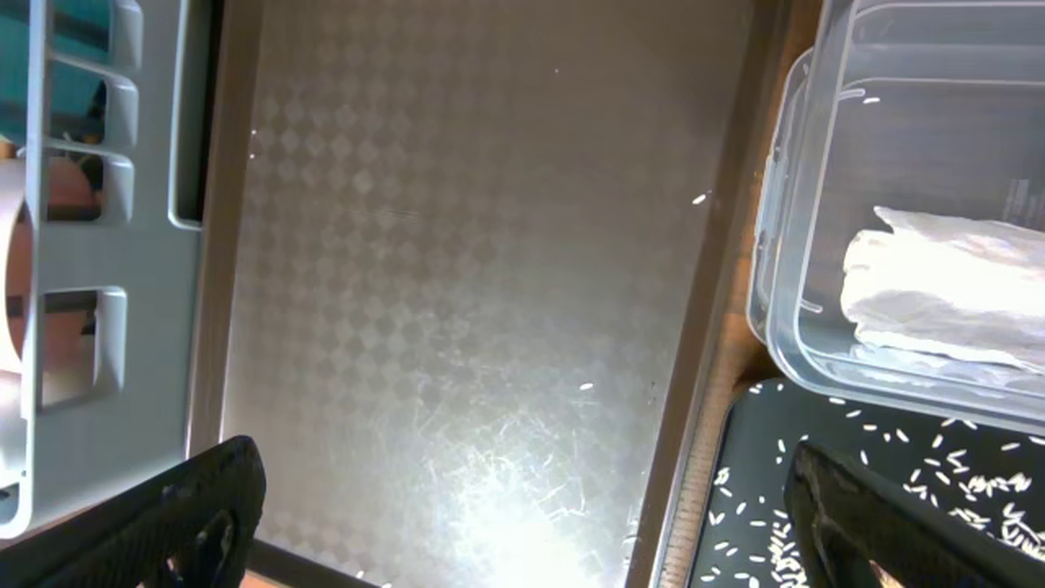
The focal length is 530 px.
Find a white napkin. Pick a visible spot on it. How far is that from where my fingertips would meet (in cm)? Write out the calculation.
Where the fingertips would meet: at (516, 486), depth: about 9.5 cm
White napkin: at (947, 285), depth: about 21.1 cm
Forward = object depth - fingertip depth = 21.1 - 9.5 = 11.6 cm
Right of the fingertips: about 17.3 cm
Down from the fingertips: about -3.8 cm
Distance = sqrt(forward^2 + right^2 + down^2) = sqrt(11.6^2 + 17.3^2 + (-3.8)^2) = 21.2 cm
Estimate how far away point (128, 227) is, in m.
0.284
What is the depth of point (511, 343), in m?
0.289
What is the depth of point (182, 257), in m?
0.317
